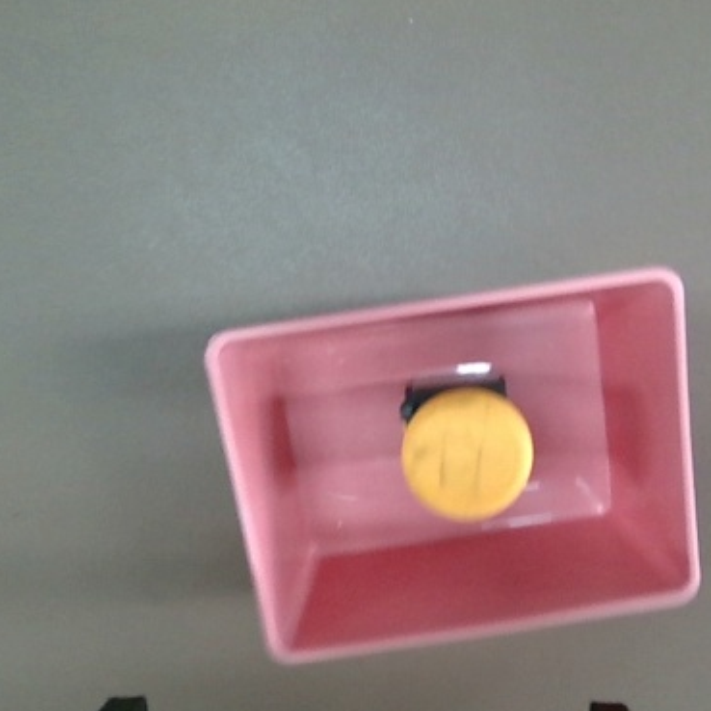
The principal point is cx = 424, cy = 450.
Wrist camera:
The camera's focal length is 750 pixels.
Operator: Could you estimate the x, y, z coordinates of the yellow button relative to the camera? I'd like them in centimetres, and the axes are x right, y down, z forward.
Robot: [1.3, 0.2, 21.9]
